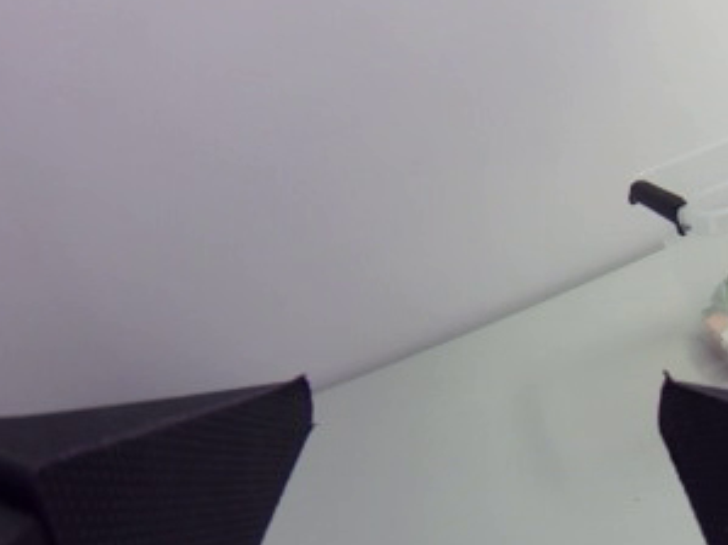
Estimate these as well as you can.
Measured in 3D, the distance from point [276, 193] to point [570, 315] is 42.5 cm.
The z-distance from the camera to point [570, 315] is 66.9 cm.
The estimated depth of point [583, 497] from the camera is 37.8 cm.
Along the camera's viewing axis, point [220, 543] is 7.4 cm out.
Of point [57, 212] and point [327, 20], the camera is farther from point [57, 212].
